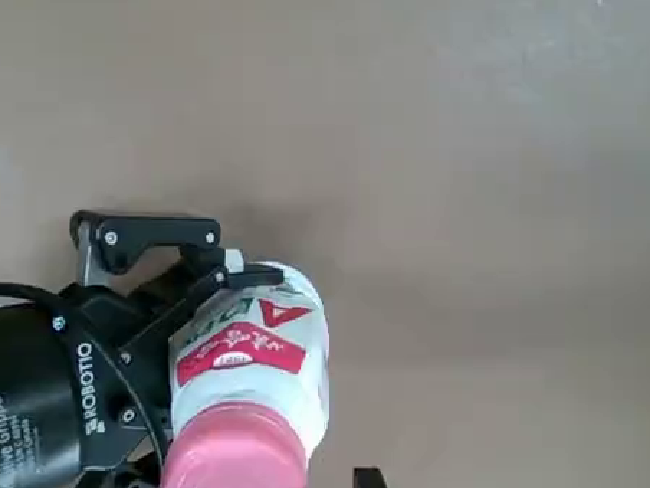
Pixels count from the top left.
How far does the camera sit from the pink cap at x=235, y=480 in meters? Leave out the unit.
0.149
For the fingers to point straight at the pink cap at x=235, y=480, how much horizontal and vertical travel is needed in meters? Leave out the unit. Positive means right and down.
(0.000, -0.004)
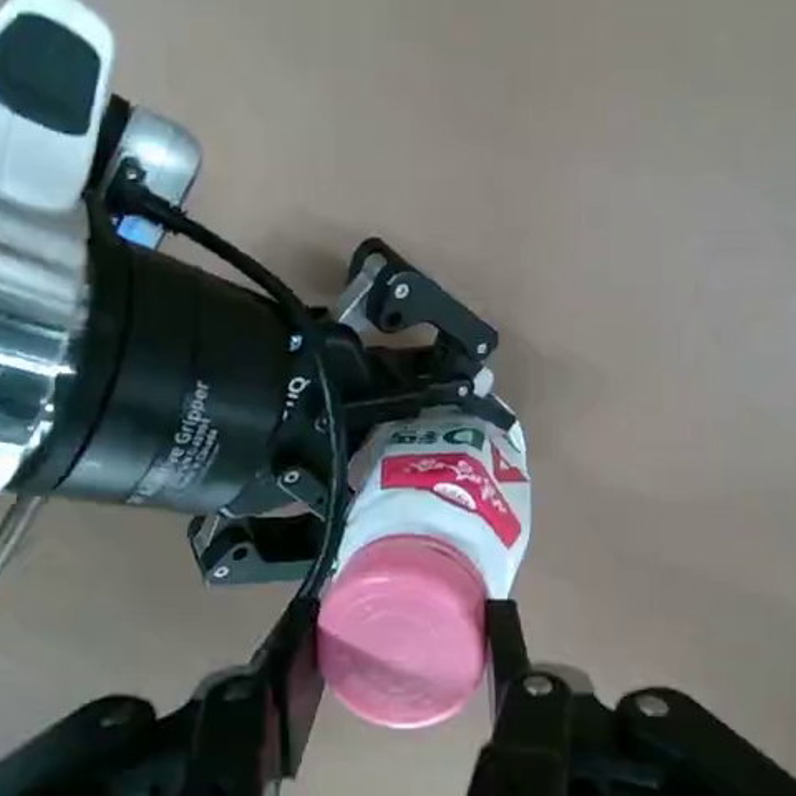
How far does the camera sit from the pink cap at x=398, y=652 in meters? Leave out the unit.
0.139
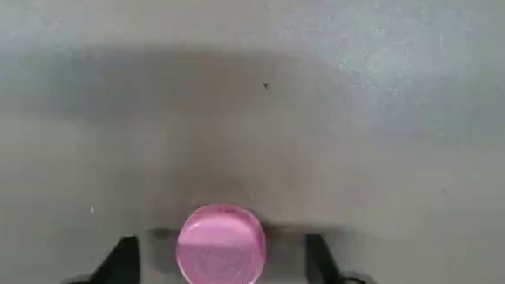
How far does the camera sit from the pink cap at x=222, y=250 in meters? Leave out the unit.
0.143
